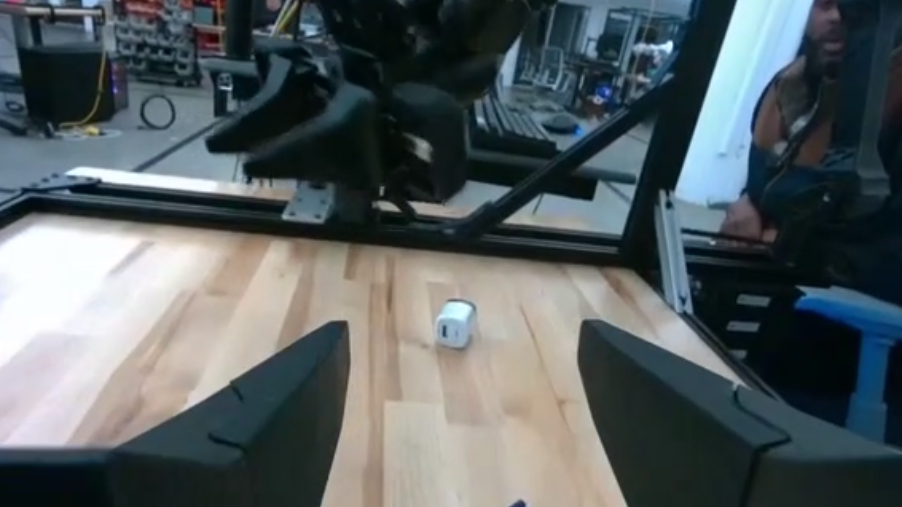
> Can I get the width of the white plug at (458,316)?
Something like 0.035 m.
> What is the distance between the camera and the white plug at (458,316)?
About 0.438 m from the camera.
